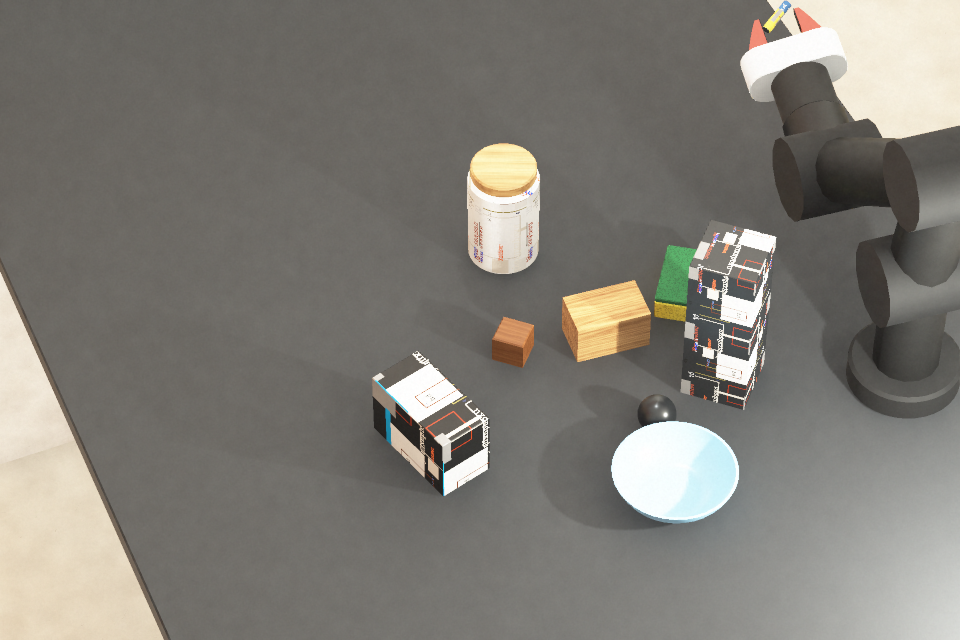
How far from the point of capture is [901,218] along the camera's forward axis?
3188 millimetres

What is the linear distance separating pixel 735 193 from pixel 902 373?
14.35 inches

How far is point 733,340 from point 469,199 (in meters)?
0.361

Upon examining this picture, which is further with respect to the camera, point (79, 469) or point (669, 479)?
point (79, 469)

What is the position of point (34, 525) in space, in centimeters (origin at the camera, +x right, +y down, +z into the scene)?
(-64.2, 29.6, 449.0)

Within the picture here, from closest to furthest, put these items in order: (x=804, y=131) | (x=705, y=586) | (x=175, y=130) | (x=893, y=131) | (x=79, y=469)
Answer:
(x=705, y=586), (x=804, y=131), (x=175, y=130), (x=79, y=469), (x=893, y=131)

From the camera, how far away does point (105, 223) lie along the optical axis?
3.621 meters

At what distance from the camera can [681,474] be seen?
11.023 ft

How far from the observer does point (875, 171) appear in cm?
326.9

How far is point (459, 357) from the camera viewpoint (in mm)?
3479

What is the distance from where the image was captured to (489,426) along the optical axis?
331.9 centimetres

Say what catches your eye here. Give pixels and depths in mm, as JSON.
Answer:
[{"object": "block", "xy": [606, 321], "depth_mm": 3446}, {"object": "box", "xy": [727, 314], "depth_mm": 3324}]

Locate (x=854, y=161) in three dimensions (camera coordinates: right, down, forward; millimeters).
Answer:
(400, -169, 3329)

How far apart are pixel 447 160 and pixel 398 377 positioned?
42.7cm

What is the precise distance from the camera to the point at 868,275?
3.330 metres

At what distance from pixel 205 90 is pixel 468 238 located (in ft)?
1.392

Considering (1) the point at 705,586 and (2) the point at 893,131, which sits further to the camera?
(2) the point at 893,131

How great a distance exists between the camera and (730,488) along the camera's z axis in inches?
130.43
